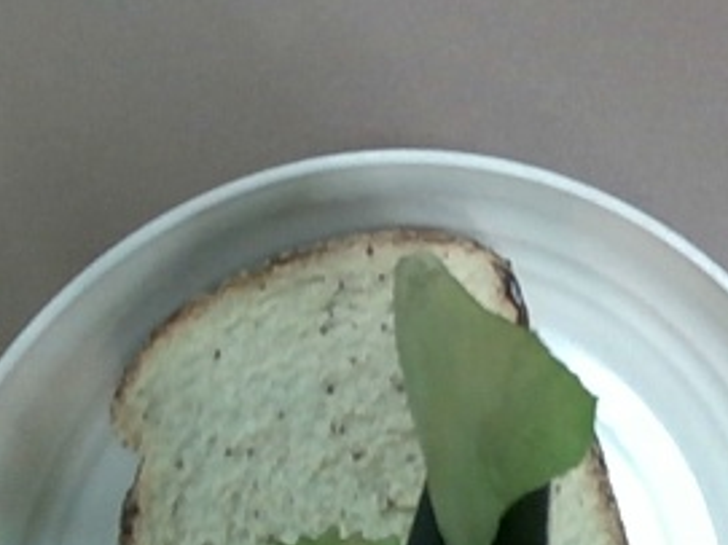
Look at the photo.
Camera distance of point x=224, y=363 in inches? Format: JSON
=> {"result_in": 9.1}
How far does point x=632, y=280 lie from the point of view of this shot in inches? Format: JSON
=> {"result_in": 8.7}
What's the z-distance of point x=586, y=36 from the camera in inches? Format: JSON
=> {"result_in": 9.6}
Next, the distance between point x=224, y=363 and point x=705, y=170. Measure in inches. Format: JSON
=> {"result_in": 4.6}
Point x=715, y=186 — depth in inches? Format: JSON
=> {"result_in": 9.3}
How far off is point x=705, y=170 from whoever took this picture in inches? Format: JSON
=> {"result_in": 9.3}
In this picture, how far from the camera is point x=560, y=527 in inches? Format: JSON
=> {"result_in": 8.6}
